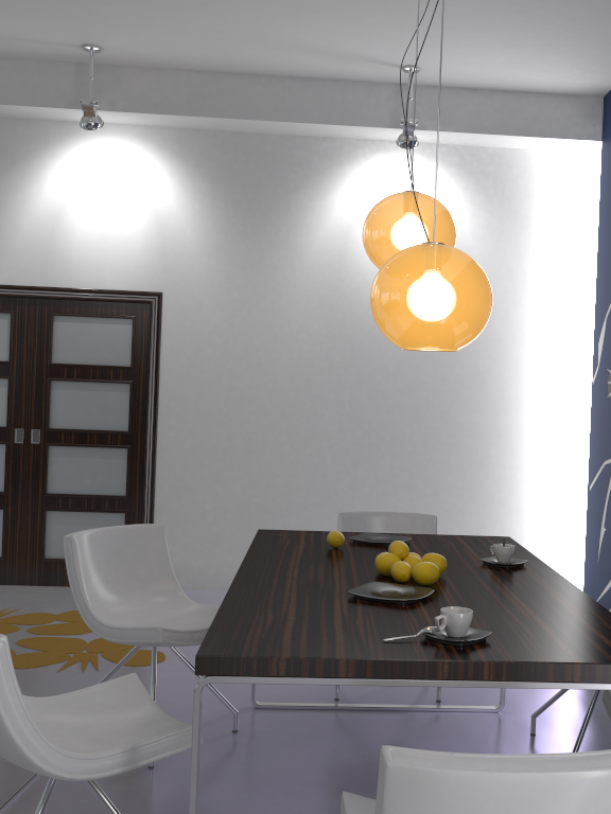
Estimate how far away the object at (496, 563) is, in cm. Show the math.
Endpoints: (481, 561), (525, 563)
True size ≈ 16.3 cm
Size in the image = √((525 - 481)² + (563 - 561)²) = 44 px
Focal length ≈ 940 px
Depth = focal length · true size / size in the image = 940 · 16.3 / 44 = 348.2 cm
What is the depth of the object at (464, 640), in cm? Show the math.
Endpoints: (427, 639), (491, 631)
True size ≈ 16.3 cm
Size in the image = √((491 - 427)² + (639 - 631)²) = 64 px
Depth = focal length · true size / size in the image = 940 · 16.3 / 64 = 239.4 cm
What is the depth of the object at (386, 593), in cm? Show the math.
Endpoints: (349, 589), (429, 595)
True size ≈ 24.1 cm
Size in the image = √((429 - 349)² + (595 - 589)²) = 80 px
Depth = focal length · true size / size in the image = 940 · 24.1 / 80 = 283.2 cm
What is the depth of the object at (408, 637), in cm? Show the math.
Endpoints: (384, 642), (437, 627)
True size ≈ 13.6 cm
Size in the image = √((437 - 384)² + (642 - 627)²) = 55 px
Depth = focal length · true size / size in the image = 940 · 13.6 / 55 = 232.4 cm
